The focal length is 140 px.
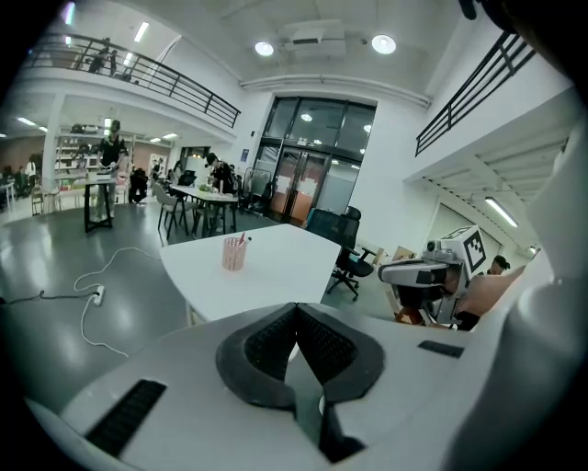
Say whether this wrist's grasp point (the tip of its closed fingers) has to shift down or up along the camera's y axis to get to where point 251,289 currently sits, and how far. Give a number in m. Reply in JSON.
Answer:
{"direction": "down", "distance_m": 0.120}

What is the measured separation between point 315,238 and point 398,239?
3.294m

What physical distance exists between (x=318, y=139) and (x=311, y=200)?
201.4 centimetres

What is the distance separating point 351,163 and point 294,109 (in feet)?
9.541

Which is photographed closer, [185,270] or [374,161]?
[185,270]

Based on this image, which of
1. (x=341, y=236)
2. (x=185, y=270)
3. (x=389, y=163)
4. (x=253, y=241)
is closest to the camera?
(x=185, y=270)

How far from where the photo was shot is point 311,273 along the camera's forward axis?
2.096ft

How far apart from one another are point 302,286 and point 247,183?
4.725 meters

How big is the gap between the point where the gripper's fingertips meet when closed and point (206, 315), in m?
0.312

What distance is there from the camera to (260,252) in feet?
2.256

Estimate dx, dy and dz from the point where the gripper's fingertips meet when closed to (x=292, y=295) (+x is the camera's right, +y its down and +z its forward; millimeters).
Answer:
(-17, 152, 343)

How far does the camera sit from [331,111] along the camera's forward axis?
11.832ft

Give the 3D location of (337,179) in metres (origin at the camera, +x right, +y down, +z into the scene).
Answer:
(1.292, -1.709, 3.966)

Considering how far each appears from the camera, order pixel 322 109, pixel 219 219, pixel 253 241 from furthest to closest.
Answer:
pixel 322 109 > pixel 219 219 > pixel 253 241

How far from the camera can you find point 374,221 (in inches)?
135.33

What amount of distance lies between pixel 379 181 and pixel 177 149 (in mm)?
7561

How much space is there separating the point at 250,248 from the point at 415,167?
3.708 meters

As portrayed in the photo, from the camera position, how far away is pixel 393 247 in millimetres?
3332

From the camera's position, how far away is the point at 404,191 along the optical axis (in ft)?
10.045

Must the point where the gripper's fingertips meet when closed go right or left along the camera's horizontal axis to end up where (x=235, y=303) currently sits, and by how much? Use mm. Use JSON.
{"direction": "left", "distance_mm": 174}

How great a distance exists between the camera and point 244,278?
46.3 centimetres

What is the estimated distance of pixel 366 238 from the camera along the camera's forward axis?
3.543m

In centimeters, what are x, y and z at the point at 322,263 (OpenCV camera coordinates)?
(15.9, 15.9, 78.0)

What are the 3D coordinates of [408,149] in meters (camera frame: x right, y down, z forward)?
(3.099, -2.369, 2.808)

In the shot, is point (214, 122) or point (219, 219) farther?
point (214, 122)

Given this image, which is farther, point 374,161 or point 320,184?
point 320,184

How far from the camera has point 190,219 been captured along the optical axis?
253.9 centimetres
